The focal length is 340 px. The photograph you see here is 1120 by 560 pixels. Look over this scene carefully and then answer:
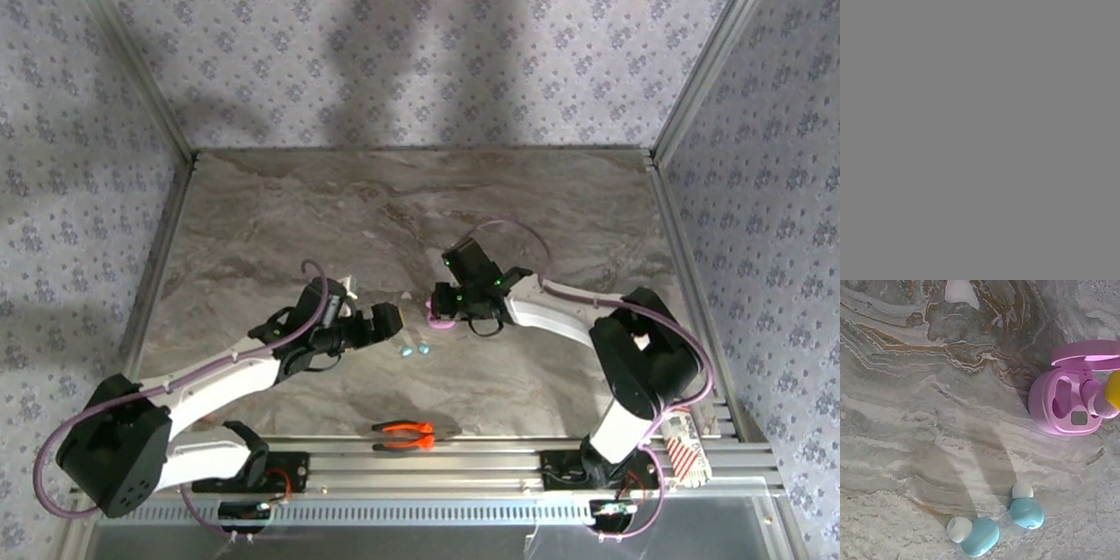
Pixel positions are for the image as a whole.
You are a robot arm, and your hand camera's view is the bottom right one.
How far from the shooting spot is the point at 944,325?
0.574ft

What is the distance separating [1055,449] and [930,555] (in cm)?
10.3

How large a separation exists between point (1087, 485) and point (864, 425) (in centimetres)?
16.1

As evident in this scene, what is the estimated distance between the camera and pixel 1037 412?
0.656ft

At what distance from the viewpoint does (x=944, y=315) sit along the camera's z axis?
0.574ft

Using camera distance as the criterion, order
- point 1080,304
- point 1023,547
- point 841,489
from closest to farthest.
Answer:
point 841,489, point 1023,547, point 1080,304

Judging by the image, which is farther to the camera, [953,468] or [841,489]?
[953,468]

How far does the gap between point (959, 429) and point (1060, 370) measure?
7.1 cm

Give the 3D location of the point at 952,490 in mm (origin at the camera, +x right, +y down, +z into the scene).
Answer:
(-14, 36, 174)

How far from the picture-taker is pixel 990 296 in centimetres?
19.4

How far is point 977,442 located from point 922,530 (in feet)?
0.173

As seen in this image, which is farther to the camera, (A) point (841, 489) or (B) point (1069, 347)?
(B) point (1069, 347)

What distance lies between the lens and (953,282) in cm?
17.9

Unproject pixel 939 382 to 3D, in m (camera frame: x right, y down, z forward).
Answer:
(-0.020, -0.018, 0.172)

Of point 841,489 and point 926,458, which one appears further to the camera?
point 926,458

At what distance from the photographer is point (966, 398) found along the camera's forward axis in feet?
0.594

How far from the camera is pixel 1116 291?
0.272 meters

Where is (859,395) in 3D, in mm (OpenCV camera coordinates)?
(-52, -10, 148)

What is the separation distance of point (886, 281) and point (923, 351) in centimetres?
3.5

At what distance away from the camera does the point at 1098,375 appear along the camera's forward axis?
252 mm

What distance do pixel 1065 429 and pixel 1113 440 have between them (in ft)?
0.268

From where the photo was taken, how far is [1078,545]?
0.232m

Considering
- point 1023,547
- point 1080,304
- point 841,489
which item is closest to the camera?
point 841,489
